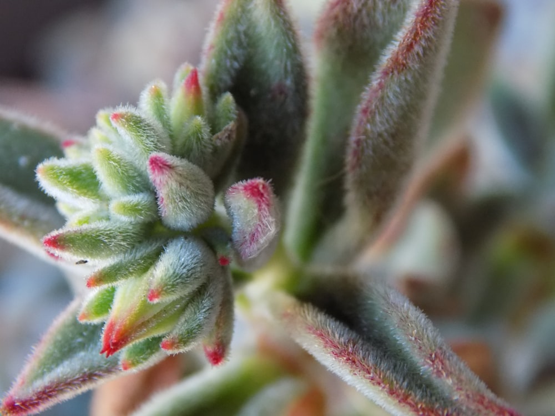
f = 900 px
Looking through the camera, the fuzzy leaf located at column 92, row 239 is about 8.8 cm away.
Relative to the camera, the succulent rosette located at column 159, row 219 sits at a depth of 9.2 cm.
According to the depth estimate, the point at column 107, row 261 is 8.9 cm from the camera.
